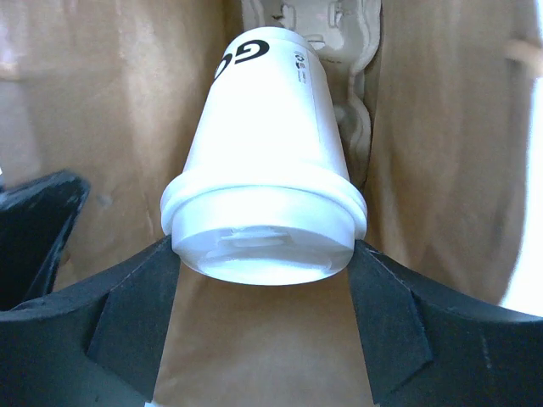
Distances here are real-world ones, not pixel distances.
Going straight from the point at (x=153, y=266) to the point at (x=260, y=186) covers 4.5 cm.
Of the point at (x=103, y=209) and the point at (x=129, y=335), the more remote from the camera is the point at (x=103, y=209).
Straight-line distance, the point at (x=129, y=335) to the point at (x=232, y=262): 4.7 cm.
The real-world distance between the point at (x=132, y=392) and the point at (x=103, y=209) is approximately 7.9 cm.
As far as I can tell, the point at (x=153, y=266) is 11.3 cm from the camera.
